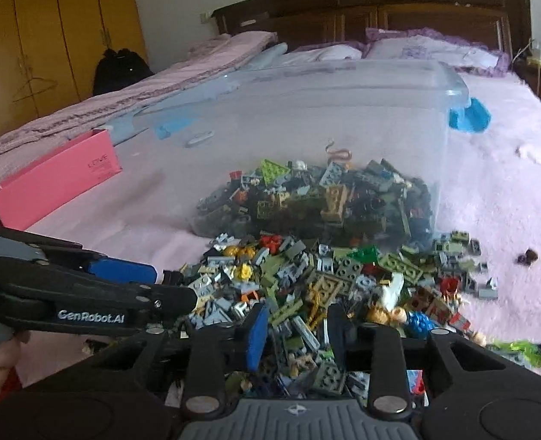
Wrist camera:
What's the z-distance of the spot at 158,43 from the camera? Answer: Looks like 241.0 cm.
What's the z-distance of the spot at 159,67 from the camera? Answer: Looks like 254.2 cm.
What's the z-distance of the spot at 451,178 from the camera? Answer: Looks like 33.8 cm.
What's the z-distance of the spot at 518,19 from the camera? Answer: Looks like 108.6 cm.
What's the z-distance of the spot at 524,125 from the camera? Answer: Looks like 47.8 cm.
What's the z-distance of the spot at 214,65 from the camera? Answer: Looks like 140.4 cm.
